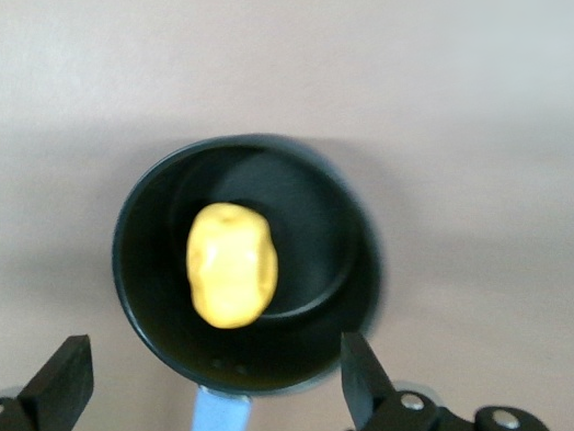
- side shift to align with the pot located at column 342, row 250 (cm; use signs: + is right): 9
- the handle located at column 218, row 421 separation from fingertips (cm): 15
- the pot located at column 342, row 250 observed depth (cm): 32
